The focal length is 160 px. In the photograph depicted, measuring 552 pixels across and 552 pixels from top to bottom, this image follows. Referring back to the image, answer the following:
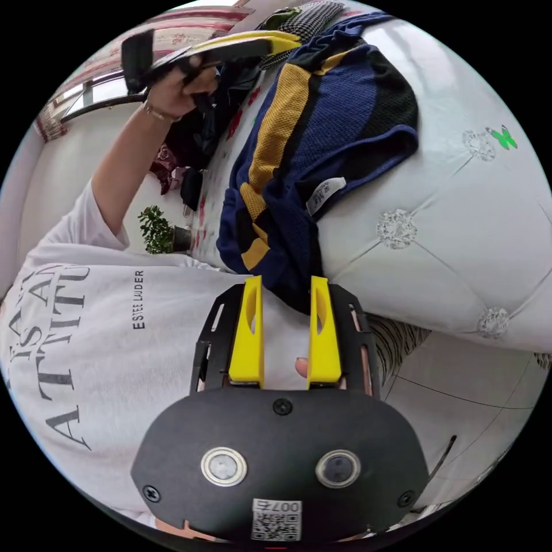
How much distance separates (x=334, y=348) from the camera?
0.224 ft

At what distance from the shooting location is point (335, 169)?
0.174m

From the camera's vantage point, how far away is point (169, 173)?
1.496 metres

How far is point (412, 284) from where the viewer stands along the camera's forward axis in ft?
0.415

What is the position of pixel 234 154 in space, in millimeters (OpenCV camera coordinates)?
(-172, -521, 540)

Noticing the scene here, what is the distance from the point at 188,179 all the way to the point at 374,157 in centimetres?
166.2

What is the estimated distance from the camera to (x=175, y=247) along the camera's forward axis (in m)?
1.451

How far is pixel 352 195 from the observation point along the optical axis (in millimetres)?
172

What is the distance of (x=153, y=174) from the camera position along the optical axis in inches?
59.45

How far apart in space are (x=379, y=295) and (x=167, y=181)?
2445 millimetres

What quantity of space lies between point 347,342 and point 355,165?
20.2 centimetres

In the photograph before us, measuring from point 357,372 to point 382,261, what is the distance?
0.446 feet

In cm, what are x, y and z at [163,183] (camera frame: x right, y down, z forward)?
(-147.7, -126.4, 157.4)

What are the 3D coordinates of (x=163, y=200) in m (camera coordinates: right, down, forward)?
(-1.504, -1.072, 1.692)

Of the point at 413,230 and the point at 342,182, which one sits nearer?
the point at 413,230

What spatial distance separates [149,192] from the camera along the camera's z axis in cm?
155.9

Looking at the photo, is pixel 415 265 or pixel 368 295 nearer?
pixel 415 265

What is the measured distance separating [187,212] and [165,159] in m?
0.735

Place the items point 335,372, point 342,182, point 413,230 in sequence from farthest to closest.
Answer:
point 342,182, point 413,230, point 335,372

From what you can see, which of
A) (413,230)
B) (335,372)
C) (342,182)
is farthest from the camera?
(342,182)

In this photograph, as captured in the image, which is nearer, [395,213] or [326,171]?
[395,213]

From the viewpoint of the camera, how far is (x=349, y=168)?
6.34 inches

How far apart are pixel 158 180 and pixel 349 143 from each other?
2488 millimetres
